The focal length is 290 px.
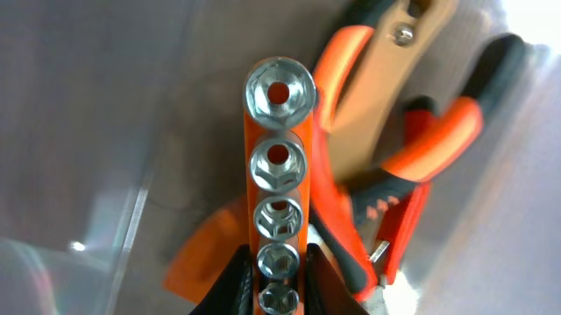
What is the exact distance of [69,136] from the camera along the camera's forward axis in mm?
134

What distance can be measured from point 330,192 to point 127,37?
0.110 meters

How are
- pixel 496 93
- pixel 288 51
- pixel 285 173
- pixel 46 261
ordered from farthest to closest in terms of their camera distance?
pixel 46 261
pixel 288 51
pixel 496 93
pixel 285 173

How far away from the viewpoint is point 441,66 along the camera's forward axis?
5.12 inches

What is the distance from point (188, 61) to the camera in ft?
0.416

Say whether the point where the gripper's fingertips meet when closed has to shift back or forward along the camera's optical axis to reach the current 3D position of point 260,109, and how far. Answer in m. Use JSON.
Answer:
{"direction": "back", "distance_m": 0.029}

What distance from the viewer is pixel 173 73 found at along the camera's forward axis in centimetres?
12.8

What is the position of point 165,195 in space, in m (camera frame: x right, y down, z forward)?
(-0.057, 0.018, 0.140)

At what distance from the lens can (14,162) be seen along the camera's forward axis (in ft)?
0.446

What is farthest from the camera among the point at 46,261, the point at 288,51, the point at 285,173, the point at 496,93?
the point at 46,261

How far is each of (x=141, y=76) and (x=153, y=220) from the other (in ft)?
0.231

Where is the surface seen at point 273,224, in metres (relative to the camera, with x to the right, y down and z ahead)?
(-0.002, 0.018, 0.077)

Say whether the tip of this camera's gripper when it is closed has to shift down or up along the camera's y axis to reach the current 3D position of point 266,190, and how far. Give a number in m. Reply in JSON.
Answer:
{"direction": "up", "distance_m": 0.026}

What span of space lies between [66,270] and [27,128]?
0.250ft

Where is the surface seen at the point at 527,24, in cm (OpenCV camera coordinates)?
(11.1, -6.1, 12.8)

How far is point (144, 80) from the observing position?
0.420 feet

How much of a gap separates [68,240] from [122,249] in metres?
0.028

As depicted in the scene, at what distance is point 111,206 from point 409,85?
6.14 inches

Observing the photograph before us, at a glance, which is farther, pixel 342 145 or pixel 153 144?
pixel 153 144

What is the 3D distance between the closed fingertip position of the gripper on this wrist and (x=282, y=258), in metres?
0.017

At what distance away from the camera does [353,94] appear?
111mm

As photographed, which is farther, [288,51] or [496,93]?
[288,51]

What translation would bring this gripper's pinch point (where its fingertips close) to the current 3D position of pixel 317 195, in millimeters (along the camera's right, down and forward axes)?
(14, -21, 3)

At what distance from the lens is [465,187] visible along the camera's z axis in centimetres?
14.4

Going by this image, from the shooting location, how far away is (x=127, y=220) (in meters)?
0.143

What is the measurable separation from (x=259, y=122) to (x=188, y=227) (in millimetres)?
99

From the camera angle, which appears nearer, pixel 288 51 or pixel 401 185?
pixel 401 185
